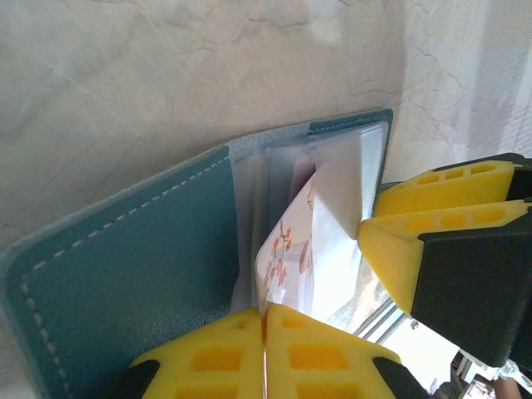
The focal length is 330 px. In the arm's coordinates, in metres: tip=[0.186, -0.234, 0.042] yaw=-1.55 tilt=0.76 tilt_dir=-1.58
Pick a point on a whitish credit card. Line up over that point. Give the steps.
Whitish credit card: at (295, 248)
Going straight down, the gripper lands at: (219, 288)
Offset right in the picture: about 0.025 m
Offset up in the picture: about 0.008 m
Picture right, in the arm's axes = (cos(yaw), sin(yaw)) = (cos(-1.55), sin(-1.55)) = (0.021, -1.000)
Picture up, in the arm's axes = (-sin(yaw), cos(yaw)) = (1.000, 0.021)
Move = offset right * picture right + offset up * picture up = 0.025 * (0.021, -1.000) + 0.008 * (1.000, 0.021) = (0.009, -0.025) m
Goal = tip + move = (0.186, -0.234) + (0.009, -0.025) = (0.195, -0.259) m
Distance to move = sqrt(0.009^2 + (-0.025)^2) = 0.027 m
Lined up already (within 0.02 m)? 0.027 >= 0.02, so no
